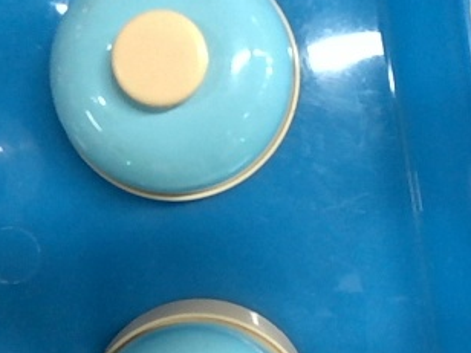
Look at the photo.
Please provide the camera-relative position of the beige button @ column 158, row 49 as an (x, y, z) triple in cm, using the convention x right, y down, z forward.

(-1.5, -2.6, 12.4)

